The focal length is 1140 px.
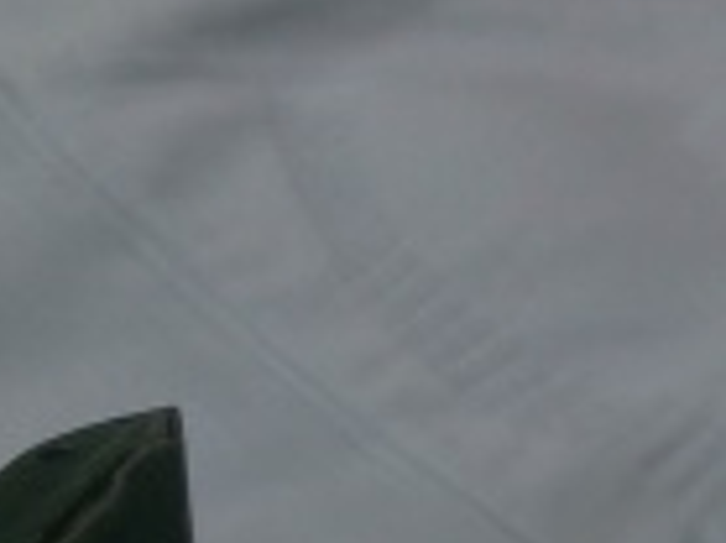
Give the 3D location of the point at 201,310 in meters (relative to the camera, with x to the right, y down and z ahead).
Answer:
(-0.026, 0.007, 0.197)

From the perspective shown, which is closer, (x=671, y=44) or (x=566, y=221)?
(x=566, y=221)

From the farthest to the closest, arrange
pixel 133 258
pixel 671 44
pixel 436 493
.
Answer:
1. pixel 671 44
2. pixel 133 258
3. pixel 436 493

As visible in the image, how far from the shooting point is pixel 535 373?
187mm

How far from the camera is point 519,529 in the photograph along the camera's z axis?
0.163m

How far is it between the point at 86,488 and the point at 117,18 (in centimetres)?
17.4

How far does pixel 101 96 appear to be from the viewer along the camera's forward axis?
227mm

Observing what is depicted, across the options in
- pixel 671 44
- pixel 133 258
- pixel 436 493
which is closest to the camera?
pixel 436 493

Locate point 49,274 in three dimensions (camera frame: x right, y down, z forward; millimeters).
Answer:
(-51, 1, 205)

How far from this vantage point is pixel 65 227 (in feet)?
0.687

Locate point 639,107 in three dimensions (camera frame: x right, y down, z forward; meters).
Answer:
(0.059, -0.035, 0.238)

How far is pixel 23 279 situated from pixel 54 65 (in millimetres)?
52

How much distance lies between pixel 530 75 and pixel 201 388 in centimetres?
10.4

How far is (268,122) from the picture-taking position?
0.750 feet

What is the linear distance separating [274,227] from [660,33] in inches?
4.22

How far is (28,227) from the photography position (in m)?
0.211

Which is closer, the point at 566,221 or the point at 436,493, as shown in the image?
the point at 436,493

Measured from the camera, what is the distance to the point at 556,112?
23.7cm

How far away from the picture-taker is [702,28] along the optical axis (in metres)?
0.259

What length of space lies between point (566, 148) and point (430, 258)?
4.2 cm

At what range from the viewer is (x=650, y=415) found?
17.6cm
